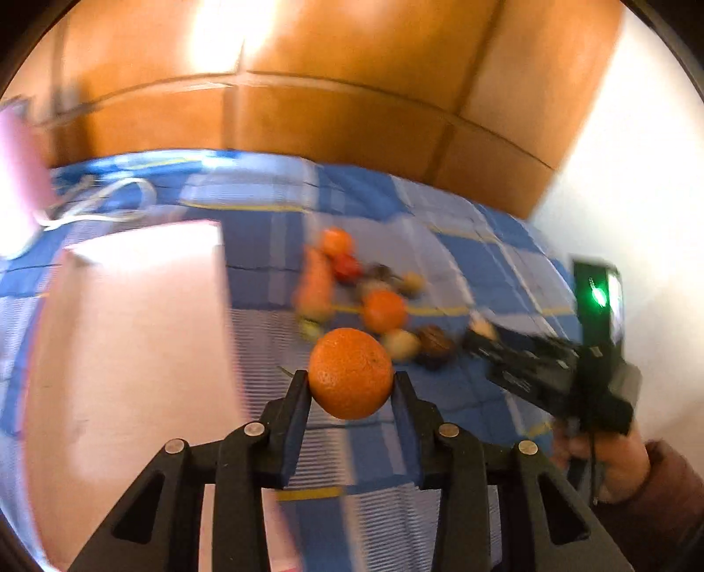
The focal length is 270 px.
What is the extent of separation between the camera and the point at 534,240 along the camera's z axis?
505mm

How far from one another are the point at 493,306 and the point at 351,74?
409 mm

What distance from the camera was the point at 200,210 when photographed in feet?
0.939

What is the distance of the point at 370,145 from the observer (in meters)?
0.423

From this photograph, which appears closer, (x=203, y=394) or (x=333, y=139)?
(x=203, y=394)

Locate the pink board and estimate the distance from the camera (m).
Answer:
(128,352), 0.160 m

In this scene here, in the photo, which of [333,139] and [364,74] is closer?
[364,74]

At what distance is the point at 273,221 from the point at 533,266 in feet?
1.503

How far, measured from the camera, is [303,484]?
0.479 ft

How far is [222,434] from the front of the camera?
15.0 centimetres

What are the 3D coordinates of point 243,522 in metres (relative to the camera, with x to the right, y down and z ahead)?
(-0.023, 0.047, 0.042)

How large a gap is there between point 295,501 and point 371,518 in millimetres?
52

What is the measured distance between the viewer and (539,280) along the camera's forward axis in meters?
0.402

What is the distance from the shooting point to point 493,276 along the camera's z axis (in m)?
0.360

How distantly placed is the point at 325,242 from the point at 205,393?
187 millimetres

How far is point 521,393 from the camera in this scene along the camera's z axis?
0.492ft

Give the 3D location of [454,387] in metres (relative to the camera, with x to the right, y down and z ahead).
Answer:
(0.095, 0.073, 0.223)
